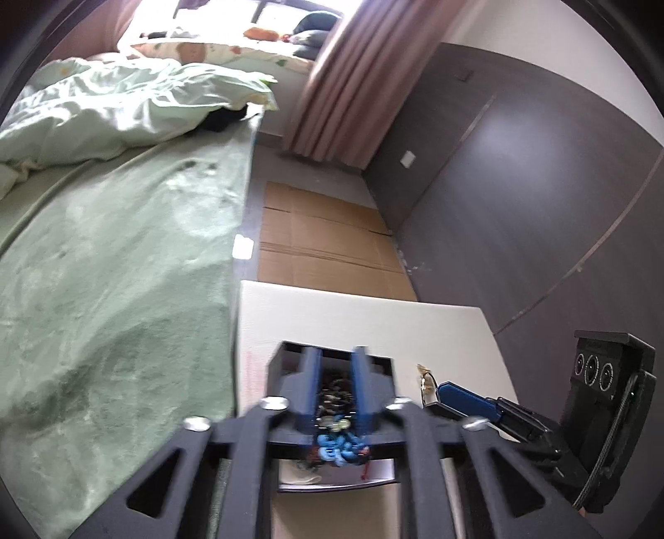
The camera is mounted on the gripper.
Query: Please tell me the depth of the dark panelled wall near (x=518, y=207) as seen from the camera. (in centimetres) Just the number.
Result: 66.3
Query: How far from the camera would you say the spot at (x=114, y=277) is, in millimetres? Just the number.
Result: 199
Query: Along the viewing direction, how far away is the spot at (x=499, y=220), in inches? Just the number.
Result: 29.1
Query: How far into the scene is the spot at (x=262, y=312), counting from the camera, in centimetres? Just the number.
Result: 26.2
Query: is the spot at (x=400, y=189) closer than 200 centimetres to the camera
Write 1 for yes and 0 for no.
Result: 1
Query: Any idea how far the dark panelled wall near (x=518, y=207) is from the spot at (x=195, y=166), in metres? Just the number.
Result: 0.918
